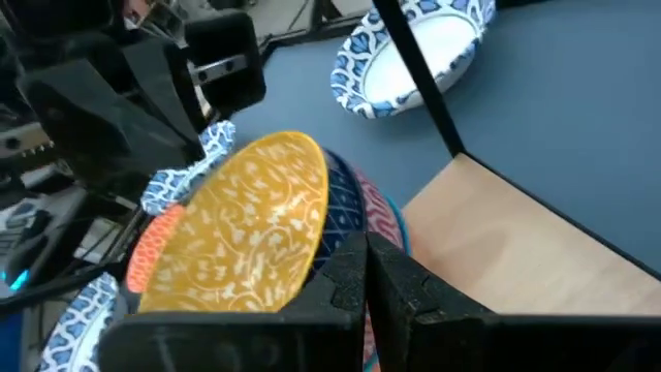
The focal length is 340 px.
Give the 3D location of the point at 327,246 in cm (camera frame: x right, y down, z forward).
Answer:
(-0.2, 2.0, 11.3)

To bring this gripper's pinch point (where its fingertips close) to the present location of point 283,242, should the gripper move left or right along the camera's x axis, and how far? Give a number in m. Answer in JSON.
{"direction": "left", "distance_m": 0.038}

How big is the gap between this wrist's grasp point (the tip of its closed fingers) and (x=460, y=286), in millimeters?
102

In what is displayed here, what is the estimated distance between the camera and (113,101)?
15.6 cm

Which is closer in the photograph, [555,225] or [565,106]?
[555,225]

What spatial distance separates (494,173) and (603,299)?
87mm

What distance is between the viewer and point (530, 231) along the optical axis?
0.578 feet

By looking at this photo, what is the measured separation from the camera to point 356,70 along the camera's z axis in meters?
0.40

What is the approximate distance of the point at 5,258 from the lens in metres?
0.77

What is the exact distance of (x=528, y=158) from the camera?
9.59 inches

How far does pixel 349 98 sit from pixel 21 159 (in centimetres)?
26.7

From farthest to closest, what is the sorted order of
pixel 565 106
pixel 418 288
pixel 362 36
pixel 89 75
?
pixel 362 36
pixel 565 106
pixel 89 75
pixel 418 288

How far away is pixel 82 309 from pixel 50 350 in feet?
0.22

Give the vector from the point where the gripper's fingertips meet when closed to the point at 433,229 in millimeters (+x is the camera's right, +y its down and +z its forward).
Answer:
(52, 8, 103)

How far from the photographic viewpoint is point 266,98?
0.57m

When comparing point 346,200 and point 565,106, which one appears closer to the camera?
point 346,200

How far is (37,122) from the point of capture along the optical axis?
170 millimetres

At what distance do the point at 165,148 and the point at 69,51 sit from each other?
88 mm

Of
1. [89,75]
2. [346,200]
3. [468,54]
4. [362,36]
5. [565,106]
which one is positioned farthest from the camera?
[362,36]

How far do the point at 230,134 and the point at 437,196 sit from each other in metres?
0.38

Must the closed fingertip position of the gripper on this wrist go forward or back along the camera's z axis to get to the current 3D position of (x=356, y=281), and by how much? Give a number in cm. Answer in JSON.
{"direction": "back", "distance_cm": 3.8}

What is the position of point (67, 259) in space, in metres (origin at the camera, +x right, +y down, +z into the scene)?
(-0.635, 0.171, 0.790)

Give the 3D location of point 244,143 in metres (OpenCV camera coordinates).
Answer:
(-0.144, -0.071, 0.534)

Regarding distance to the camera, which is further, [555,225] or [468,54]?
[468,54]

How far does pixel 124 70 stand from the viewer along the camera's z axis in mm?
181

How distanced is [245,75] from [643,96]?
10.48 inches

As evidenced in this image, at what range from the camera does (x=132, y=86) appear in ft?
0.60
